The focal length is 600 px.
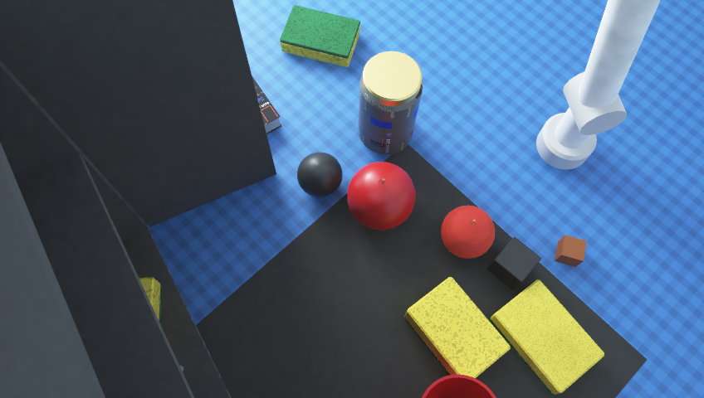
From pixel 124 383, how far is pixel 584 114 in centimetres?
54.1

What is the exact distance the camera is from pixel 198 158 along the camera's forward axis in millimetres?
656

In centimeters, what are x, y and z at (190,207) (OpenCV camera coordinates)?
(-20.2, 1.1, 74.9)

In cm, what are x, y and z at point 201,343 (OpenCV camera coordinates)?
(-17.2, 16.5, 68.3)

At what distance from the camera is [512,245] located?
703 mm

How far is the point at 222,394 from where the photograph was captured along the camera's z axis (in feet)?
2.172

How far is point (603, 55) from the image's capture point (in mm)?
579

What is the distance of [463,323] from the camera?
0.666 m

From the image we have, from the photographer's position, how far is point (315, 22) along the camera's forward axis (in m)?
0.838

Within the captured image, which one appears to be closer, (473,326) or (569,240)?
(473,326)

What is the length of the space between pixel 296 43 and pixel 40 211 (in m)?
0.425

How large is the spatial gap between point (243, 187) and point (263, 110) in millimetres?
106

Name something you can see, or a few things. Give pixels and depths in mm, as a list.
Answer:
- jar [388, 102]: 671 mm
- sponge [320, 36]: 829 mm
- cube [514, 264]: 694 mm
- ball [320, 174]: 719 mm

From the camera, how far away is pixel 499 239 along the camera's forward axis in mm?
747

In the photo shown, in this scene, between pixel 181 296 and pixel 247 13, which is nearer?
pixel 181 296

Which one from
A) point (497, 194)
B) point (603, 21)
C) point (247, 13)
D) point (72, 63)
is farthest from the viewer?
point (247, 13)

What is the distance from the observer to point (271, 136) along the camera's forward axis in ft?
2.623

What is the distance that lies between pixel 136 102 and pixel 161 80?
0.033m
